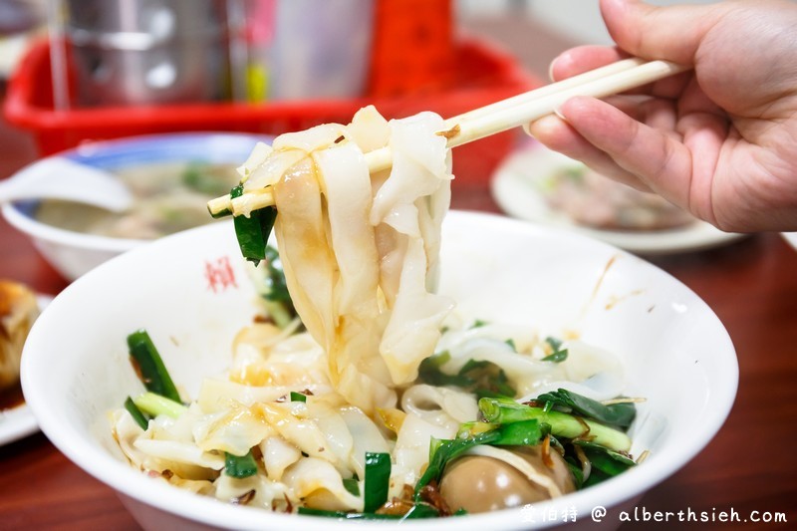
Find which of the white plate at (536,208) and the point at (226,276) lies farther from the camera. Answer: The white plate at (536,208)
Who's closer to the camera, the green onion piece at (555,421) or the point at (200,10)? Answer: The green onion piece at (555,421)
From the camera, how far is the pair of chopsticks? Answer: 12 inches
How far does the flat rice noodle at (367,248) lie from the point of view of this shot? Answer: 12 inches
